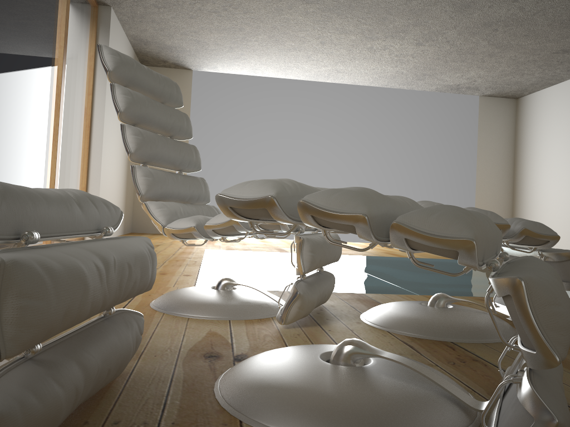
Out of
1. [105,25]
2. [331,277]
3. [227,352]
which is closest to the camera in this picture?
[227,352]

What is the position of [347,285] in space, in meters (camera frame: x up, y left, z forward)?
(-0.47, -0.34, 2.68)

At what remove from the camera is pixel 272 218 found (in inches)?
35.6

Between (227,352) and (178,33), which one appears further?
(178,33)

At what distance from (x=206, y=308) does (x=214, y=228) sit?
284 mm

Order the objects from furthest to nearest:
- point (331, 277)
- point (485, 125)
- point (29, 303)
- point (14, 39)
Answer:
point (485, 125) > point (14, 39) > point (331, 277) > point (29, 303)

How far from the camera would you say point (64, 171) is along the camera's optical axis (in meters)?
4.36

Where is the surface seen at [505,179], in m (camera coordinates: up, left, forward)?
(0.31, -3.56, 7.99)

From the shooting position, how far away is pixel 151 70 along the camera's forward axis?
209 cm

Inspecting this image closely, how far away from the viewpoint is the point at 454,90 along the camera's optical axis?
7.70m

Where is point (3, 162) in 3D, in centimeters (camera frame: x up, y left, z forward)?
(23, 178, 311)

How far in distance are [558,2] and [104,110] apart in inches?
177

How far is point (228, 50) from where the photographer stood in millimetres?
6371

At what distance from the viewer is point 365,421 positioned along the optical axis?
0.82 metres

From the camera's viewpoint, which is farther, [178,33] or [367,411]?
[178,33]

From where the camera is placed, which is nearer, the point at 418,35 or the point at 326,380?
the point at 326,380

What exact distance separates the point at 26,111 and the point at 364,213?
3.36m

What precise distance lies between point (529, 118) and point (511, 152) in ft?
2.02

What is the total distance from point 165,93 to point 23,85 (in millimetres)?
1761

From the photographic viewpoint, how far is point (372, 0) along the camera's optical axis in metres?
4.69

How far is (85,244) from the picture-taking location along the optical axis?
2.68ft

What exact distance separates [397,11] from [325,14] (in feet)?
2.37

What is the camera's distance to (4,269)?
575 millimetres
